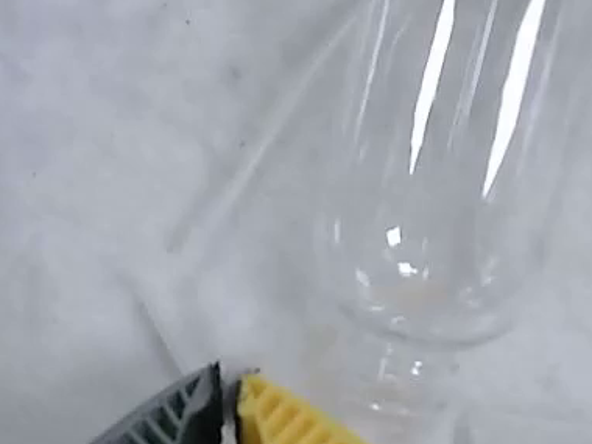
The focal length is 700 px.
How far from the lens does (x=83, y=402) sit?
145mm

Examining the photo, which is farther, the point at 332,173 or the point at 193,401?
the point at 332,173

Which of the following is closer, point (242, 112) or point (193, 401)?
point (193, 401)

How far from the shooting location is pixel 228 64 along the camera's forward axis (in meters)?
0.16

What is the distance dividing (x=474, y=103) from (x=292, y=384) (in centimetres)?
7.1

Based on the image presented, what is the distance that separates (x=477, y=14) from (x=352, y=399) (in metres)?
0.09

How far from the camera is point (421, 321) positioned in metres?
0.14

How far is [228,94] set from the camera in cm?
16.0

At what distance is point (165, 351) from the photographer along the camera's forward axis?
0.15m

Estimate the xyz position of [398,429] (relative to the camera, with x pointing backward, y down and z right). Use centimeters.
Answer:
(-13.8, 4.1, 2.0)

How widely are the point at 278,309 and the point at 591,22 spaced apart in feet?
0.29

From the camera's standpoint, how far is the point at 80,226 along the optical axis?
0.510ft

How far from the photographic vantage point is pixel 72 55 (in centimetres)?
16.6

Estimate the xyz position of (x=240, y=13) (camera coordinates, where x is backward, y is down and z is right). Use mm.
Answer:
(-164, -47, -13)

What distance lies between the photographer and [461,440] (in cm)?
13.6

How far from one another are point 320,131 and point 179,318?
1.99 inches

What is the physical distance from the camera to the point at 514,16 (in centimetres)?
15.7

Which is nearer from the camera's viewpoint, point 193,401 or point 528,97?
point 193,401

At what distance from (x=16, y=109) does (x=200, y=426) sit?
9.3cm

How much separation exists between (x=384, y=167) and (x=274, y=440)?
0.217ft

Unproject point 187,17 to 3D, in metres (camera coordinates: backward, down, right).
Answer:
(-0.165, -0.047, -0.025)
